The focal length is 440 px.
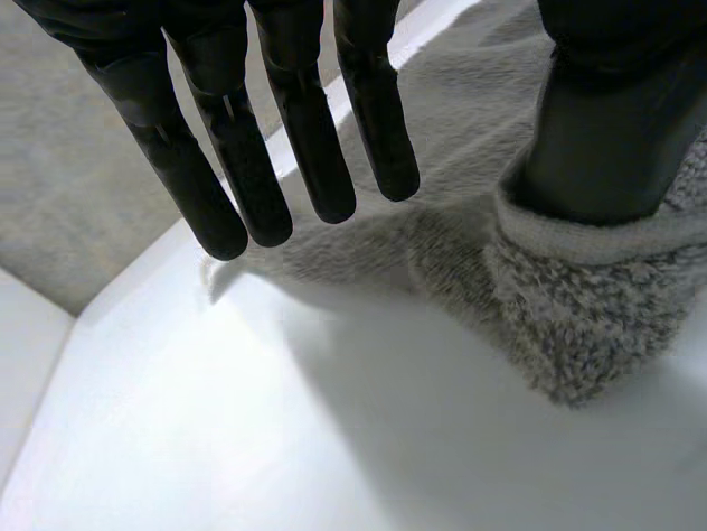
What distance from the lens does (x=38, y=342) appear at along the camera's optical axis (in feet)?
1.738

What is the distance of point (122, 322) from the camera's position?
1.569 ft

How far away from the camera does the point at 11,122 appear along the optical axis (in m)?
0.538

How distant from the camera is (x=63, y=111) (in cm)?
55.2

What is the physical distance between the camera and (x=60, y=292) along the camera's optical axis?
0.617 m

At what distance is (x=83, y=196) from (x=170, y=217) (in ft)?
0.368

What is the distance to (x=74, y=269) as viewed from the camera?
617 mm

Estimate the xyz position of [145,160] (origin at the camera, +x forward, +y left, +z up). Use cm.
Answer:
(60.3, 28.5, 14.4)

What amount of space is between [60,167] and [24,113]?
0.071m

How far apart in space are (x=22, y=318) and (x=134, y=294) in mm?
157

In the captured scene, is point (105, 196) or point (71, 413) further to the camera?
point (105, 196)

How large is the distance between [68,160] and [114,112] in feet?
0.285

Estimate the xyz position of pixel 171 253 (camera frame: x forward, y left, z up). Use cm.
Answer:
(53.6, 22.2, 1.4)

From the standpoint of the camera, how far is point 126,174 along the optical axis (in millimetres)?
601

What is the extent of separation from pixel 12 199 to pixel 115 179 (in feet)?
0.408

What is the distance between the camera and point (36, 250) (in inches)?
23.32

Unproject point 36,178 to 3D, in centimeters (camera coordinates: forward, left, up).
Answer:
(56.6, 41.0, 11.2)

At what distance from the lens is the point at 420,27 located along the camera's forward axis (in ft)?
1.848

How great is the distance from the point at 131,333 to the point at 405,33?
0.503 m
